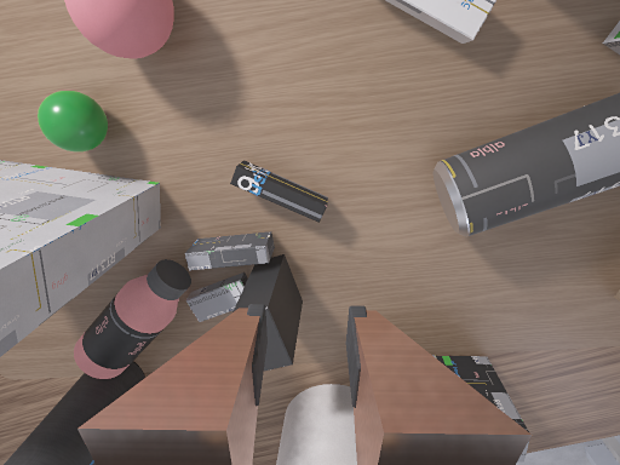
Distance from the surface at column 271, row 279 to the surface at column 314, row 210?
About 2.2 inches.

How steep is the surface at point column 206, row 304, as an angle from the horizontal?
About 0°.

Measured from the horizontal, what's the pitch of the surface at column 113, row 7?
About 23°.

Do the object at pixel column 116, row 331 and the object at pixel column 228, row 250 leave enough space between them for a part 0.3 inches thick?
Yes.

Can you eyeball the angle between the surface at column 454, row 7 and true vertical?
About 90°.

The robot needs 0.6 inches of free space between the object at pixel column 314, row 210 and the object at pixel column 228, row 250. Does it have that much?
Yes.

